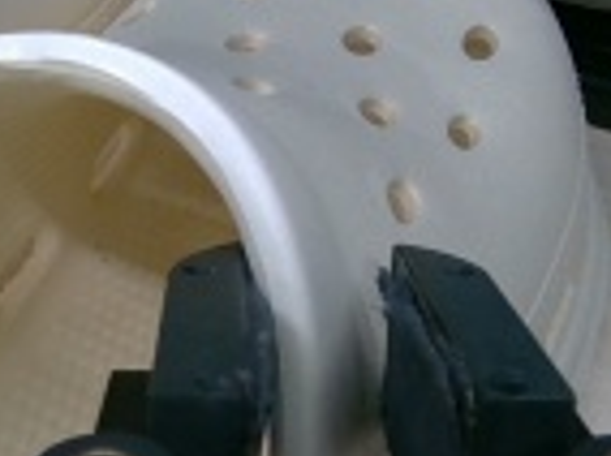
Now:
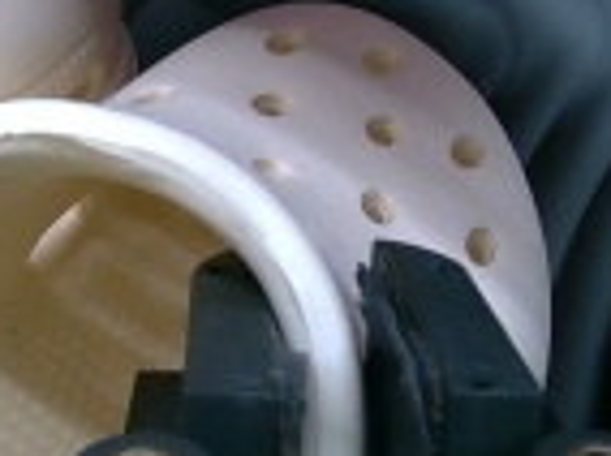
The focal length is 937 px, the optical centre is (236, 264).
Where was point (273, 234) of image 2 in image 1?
moved
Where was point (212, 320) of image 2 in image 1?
on the gripper
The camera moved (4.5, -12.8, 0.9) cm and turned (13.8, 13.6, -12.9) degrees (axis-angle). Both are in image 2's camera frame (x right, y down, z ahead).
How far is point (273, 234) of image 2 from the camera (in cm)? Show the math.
In image 1: it moved, so can't triangulate
Depth ≈ 9.5 cm
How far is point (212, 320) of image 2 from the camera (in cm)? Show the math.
In image 1: it moves with the camera, so can't triangulate
Depth ≈ 9.0 cm
